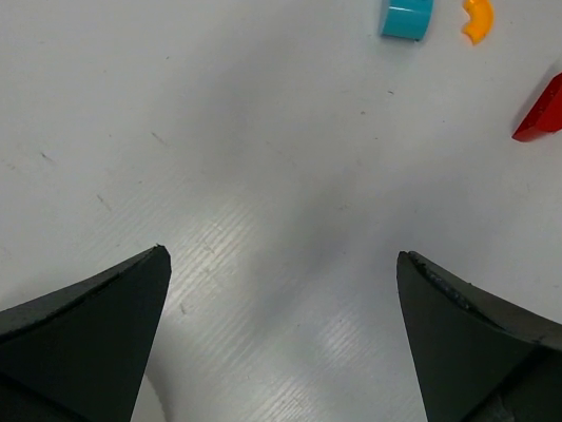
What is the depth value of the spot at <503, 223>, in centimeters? 31.5 cm
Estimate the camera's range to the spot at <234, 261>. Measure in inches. 12.4 in
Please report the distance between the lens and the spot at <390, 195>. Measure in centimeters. 31.8 cm
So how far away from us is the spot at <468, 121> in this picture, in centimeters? 32.1 cm
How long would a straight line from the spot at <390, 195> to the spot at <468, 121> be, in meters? 0.087 m
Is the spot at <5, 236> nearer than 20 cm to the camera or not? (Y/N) N
